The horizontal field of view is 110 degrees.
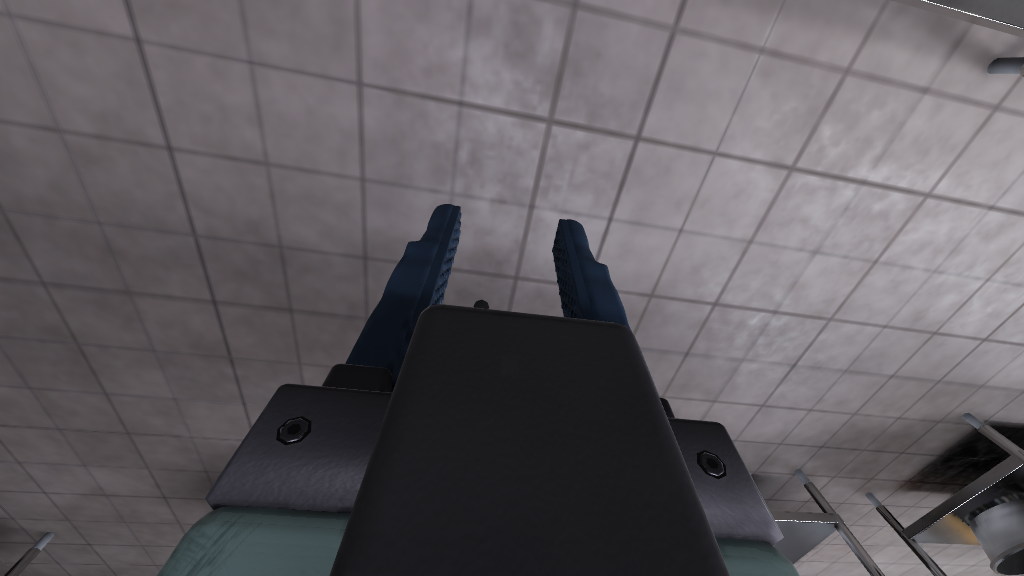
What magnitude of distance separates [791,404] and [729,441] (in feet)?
5.45

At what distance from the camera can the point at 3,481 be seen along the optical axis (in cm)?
132.0

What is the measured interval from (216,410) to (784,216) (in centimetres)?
180.1

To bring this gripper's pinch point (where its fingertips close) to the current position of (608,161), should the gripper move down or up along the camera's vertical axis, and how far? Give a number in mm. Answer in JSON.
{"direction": "up", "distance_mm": 266}

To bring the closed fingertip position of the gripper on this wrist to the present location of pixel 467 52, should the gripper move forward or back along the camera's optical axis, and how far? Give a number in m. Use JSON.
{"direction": "forward", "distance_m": 0.543}

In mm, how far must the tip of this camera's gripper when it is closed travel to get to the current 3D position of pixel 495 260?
789

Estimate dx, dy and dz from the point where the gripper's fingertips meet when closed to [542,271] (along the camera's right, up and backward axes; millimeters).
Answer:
(85, 18, -812)

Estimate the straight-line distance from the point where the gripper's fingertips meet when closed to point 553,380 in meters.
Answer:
0.13

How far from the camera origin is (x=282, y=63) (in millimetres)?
703

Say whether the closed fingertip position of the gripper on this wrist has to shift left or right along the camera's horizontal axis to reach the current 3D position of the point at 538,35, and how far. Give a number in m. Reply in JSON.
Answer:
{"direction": "right", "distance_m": 0.053}

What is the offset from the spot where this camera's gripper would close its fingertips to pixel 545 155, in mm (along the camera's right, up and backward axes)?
(78, 275, -654)

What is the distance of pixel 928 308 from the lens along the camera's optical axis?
1.12m

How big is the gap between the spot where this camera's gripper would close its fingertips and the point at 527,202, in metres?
0.73

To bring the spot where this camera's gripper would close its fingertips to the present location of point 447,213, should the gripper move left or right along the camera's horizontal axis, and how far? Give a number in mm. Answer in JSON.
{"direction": "left", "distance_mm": 25}

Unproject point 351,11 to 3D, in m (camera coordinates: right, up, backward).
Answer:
(-0.298, 0.513, -0.667)

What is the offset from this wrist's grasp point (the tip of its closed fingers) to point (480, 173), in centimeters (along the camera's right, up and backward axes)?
(-7.1, 23.8, -66.7)

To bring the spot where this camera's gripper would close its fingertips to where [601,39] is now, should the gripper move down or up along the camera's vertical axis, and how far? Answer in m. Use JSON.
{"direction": "up", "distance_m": 0.464}

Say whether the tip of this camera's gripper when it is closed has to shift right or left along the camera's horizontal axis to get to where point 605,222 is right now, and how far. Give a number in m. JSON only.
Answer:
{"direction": "right", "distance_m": 0.239}

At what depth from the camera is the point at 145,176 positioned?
2.618 feet

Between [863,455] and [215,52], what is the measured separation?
2517 millimetres
